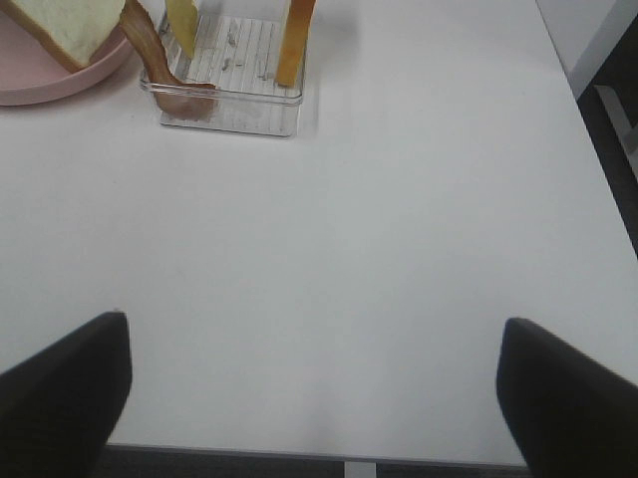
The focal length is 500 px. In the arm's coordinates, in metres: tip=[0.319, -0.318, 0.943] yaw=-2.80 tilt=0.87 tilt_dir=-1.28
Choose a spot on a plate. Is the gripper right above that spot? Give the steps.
Plate: pixel (32, 77)
Spot straight below the gripper: (293, 440)
Offset right in the image ≈ -0.235 m
Offset up in the image ≈ 0.298 m
Image right, in the arm's axes = (cos(yaw), sin(yaw)) = (cos(-2.80), sin(-2.80)) = (-0.942, -0.335)
Image up, in the arm's axes = (-sin(yaw), cos(yaw)) = (0.335, -0.942)
Move = offset right · image right + offset up · image up = -0.235 · (-0.942, -0.335) + 0.298 · (0.335, -0.942) = (0.321, -0.202) m
Target = tip + move = (0.319, -0.318) + (0.321, -0.202) = (0.640, -0.520) m
Distance to move = √(0.321² + (-0.202)²) = 0.379 m
Lined up (within 0.02 m)? 0.379 ≥ 0.02, so no
